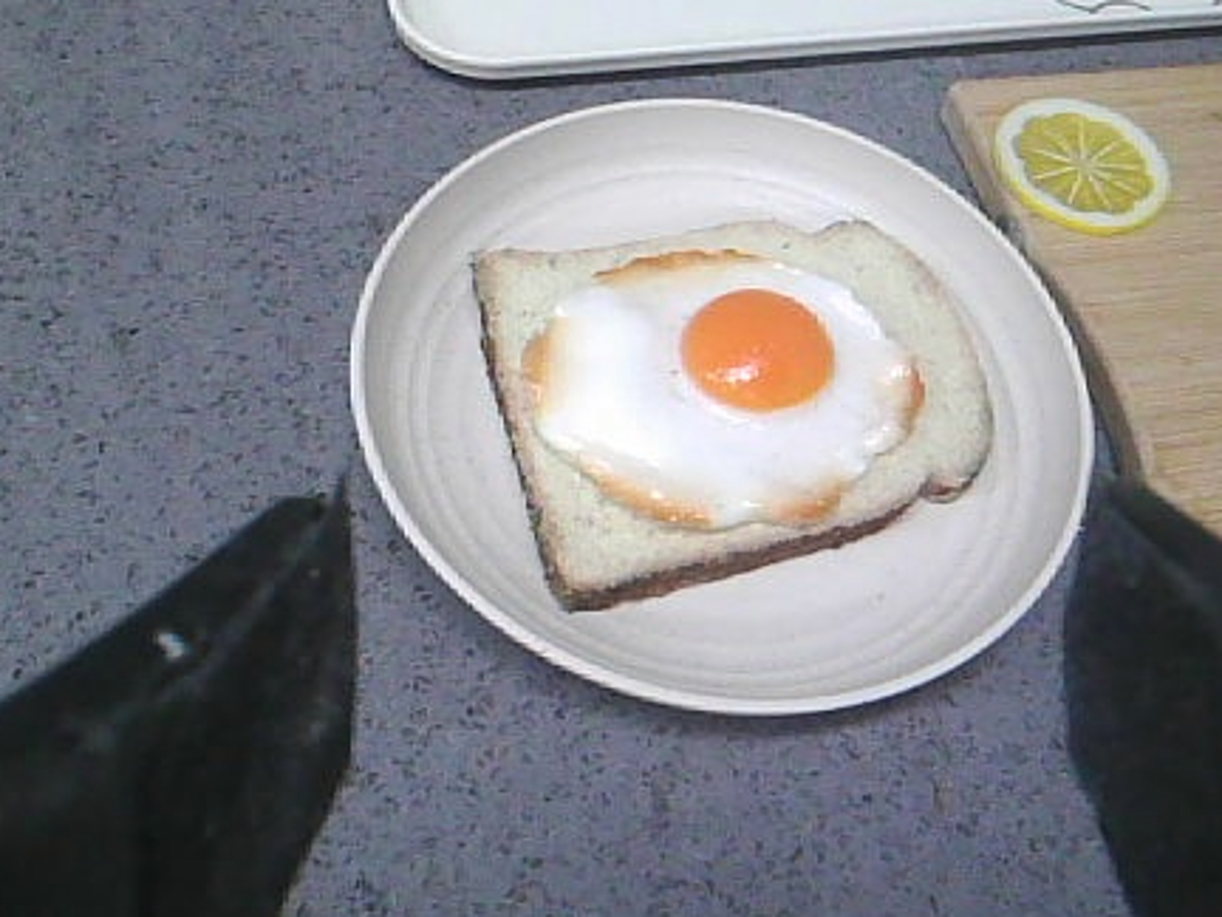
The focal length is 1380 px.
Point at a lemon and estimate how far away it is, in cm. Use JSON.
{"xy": [1084, 168], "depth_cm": 46.3}
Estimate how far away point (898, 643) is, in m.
0.343
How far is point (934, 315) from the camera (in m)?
0.401
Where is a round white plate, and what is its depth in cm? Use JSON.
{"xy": [847, 626], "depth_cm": 35.0}
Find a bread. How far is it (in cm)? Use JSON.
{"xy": [606, 556], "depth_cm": 33.7}
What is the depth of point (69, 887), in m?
0.070
